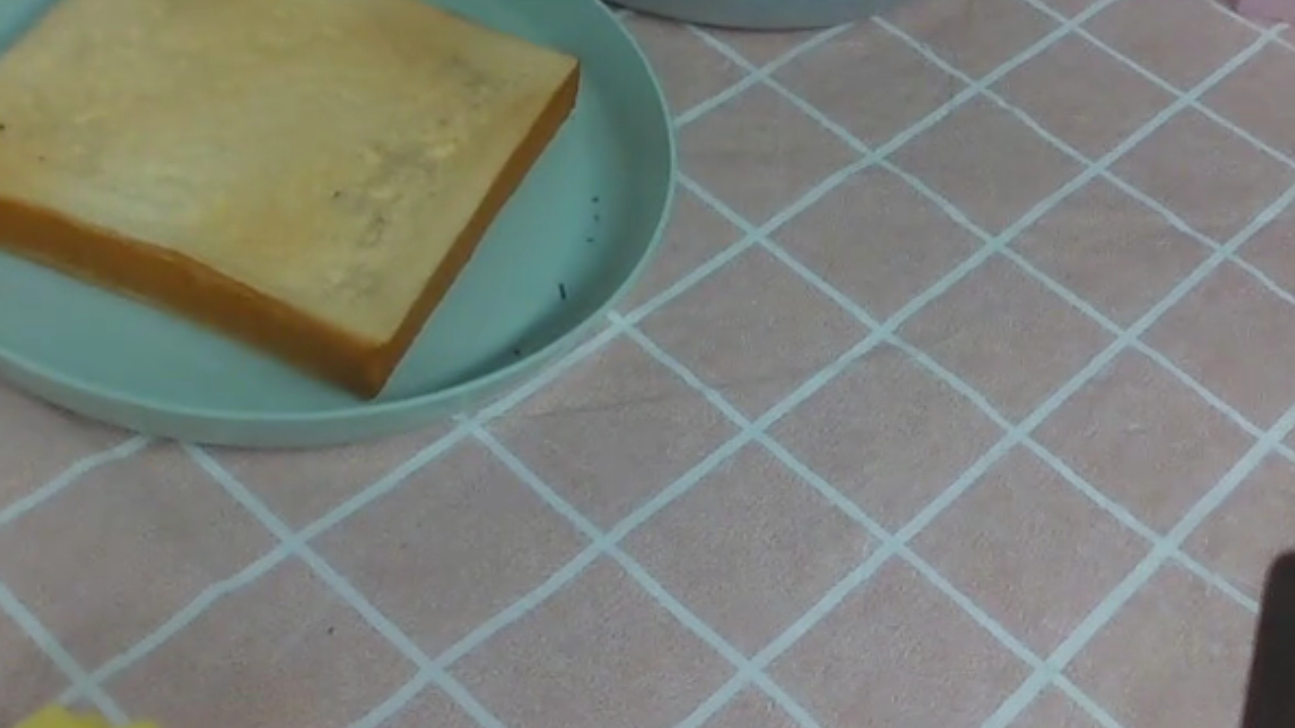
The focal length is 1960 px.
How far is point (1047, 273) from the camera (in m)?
0.494
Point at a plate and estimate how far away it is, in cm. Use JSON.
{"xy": [94, 349], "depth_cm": 40.3}
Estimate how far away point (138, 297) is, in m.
0.416
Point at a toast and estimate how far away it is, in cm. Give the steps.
Pixel: (249, 138)
Endpoints: (13, 44), (481, 236)
Apparent size = sqrt((481 - 13)**2 + (236 - 44)**2) = 506 px
Actual size ~ 11.5 cm
Distance from the camera = focal length * actual size / apparent size = 1960 * 11.5 / 506 = 44.5 cm
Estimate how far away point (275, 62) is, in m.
0.457
